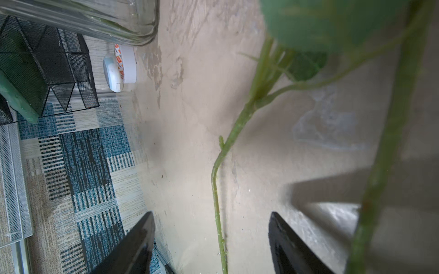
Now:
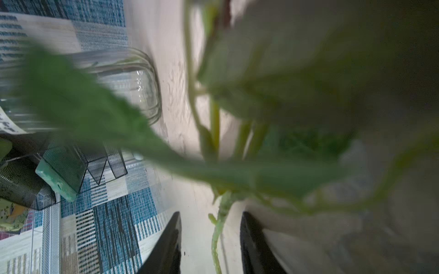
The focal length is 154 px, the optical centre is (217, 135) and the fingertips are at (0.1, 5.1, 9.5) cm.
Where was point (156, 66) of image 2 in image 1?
out of view
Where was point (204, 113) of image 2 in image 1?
[214, 32]
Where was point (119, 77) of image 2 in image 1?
out of view
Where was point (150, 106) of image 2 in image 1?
[144, 22]
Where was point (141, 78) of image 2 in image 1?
out of view
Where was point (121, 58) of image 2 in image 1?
out of view
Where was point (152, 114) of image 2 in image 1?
[145, 33]
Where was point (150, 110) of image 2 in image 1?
[144, 26]
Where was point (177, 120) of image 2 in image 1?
[177, 42]
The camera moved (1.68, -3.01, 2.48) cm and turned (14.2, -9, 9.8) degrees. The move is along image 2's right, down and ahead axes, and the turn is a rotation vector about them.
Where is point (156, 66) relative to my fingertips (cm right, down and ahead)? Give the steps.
Match in image 1: out of view, so can't triangulate
Depth by eye ≈ 20.3 cm
Right of the camera ≈ -8.0 cm
Down from the camera ≈ -8.5 cm
Offset = (right, down, depth) − fingertips = (-8.0, -8.5, 20.3) − (0.1, 5.1, 9.5) = (-8.1, -13.6, 10.8) cm
Between the fingers? no
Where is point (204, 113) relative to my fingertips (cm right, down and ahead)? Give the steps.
Match in image 1: (214, 32)
Lens distortion: small, but non-square pixels can throw off triangulation
Depth by eye ≈ 11.4 cm
Right of the camera = (x − centre x) × depth / focal length = (204 − 217) × 11.4 / 154 = -1.0 cm
Down from the camera = (y − centre y) × depth / focal length = (113 − 135) × 11.4 / 154 = -1.6 cm
Offset = (right, down, depth) − fingertips = (-1.0, -1.6, 11.4) − (0.1, 5.1, 9.5) = (-1.1, -6.7, 1.9) cm
Between the fingers? no
